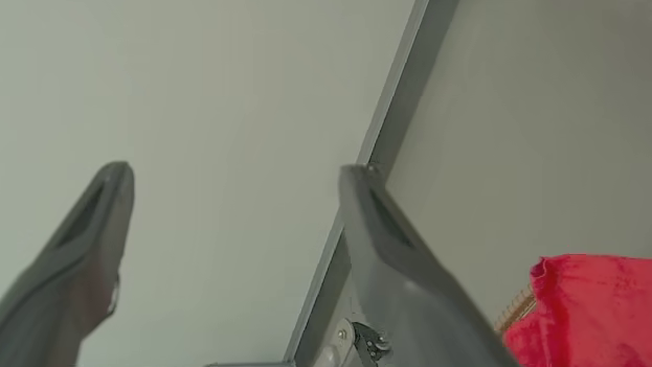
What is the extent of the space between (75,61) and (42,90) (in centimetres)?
5.8

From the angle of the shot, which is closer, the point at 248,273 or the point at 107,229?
the point at 107,229

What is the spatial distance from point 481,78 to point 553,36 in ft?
0.360

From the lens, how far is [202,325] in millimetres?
887

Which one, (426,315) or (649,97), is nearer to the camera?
(426,315)

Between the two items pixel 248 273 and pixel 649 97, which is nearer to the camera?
pixel 649 97

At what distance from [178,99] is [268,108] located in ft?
0.417

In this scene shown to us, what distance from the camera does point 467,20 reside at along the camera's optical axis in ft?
2.404

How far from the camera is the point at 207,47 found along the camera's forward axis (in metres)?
0.632

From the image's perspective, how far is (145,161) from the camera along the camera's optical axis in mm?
682

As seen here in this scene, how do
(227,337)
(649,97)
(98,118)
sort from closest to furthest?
(649,97)
(98,118)
(227,337)

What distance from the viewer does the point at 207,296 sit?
2.806 ft

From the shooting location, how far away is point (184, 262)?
80.2 cm

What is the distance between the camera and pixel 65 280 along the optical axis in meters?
0.076

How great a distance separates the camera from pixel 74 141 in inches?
24.84

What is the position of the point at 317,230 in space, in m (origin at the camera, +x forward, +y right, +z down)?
(0.861, -0.016, 0.076)

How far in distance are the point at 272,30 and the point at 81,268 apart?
61.1cm

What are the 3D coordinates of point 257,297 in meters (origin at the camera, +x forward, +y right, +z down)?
(0.896, -0.117, 0.196)

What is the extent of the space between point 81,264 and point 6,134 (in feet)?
2.077

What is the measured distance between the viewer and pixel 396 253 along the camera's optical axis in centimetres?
8.9

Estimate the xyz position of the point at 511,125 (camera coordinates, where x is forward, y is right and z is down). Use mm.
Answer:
(661, 215, -70)

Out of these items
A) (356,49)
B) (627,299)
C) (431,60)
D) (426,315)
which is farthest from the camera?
(431,60)

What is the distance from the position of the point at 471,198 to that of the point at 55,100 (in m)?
0.547
